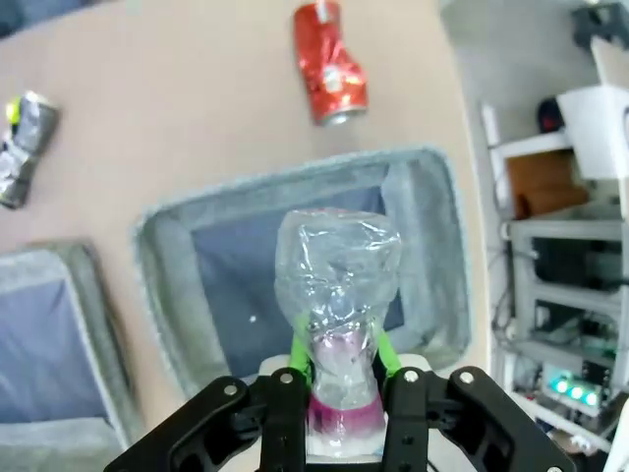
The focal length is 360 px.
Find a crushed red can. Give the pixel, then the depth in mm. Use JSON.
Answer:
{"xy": [329, 61], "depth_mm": 320}

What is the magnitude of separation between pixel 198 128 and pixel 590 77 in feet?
8.676

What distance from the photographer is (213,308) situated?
1.131 feet

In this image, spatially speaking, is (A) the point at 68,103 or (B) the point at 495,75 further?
(B) the point at 495,75

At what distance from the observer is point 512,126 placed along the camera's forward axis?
1520 mm

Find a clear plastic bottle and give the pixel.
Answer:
(334, 285)

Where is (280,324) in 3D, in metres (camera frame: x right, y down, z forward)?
(-0.032, 0.083, 0.365)

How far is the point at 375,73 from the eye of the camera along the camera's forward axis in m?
0.379

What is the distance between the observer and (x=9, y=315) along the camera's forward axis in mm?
283

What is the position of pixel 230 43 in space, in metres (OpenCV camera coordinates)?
(-0.085, -0.210, 0.334)

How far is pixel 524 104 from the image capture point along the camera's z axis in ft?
5.057

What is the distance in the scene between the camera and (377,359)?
12.0 centimetres

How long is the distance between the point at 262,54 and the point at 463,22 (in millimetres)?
1596

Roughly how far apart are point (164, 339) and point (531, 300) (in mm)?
1594

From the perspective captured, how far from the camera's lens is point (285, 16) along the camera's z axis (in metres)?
0.347

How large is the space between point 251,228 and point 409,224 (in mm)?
170

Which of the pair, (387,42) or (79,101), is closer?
(79,101)

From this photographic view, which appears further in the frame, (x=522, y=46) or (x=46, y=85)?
(x=522, y=46)

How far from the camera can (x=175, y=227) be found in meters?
0.325
